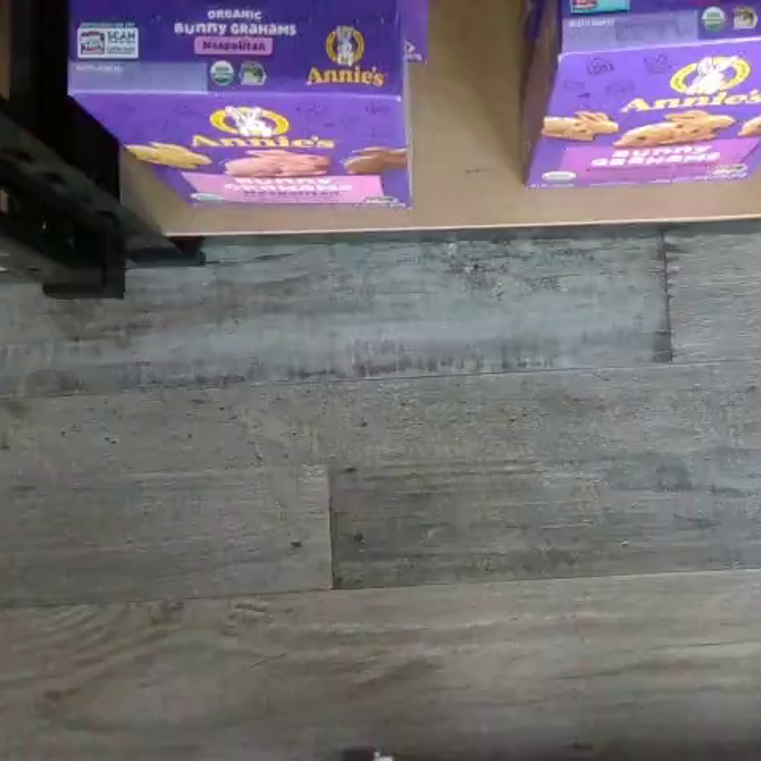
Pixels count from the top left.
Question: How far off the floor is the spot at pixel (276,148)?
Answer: 8.1 inches

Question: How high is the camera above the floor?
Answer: 25.8 inches

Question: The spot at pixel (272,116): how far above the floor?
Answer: 9.8 inches

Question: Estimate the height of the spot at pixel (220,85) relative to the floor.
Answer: 10.8 inches

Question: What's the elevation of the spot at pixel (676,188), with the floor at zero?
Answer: 2.8 inches

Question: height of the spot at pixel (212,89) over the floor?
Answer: 10.7 inches

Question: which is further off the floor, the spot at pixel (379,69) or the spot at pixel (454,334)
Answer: The spot at pixel (379,69)

